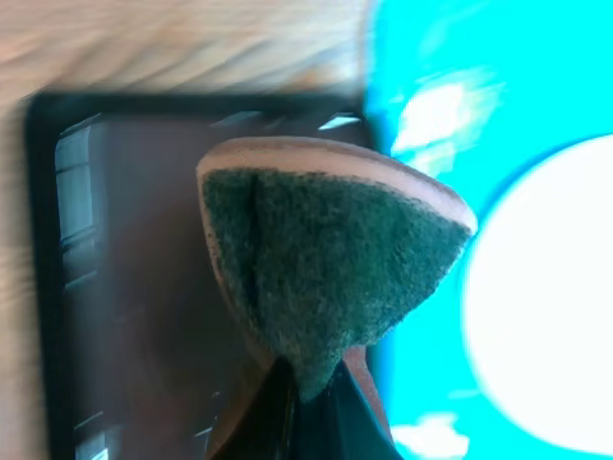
### Who is nearer to the camera, the spot at pixel 321,300 or the spot at pixel 188,400?
The spot at pixel 321,300.

### What distance separates the spot at pixel 544,332 from the camera (cm)? A rough figure will do.
25 centimetres.

### Is the spot at pixel 104,156 nearer than 13 centimetres to the camera or not? (yes/no)
No.

### what depth is the spot at pixel 586,51 at
(Unit: cm) A rough figure will do.
23 centimetres.

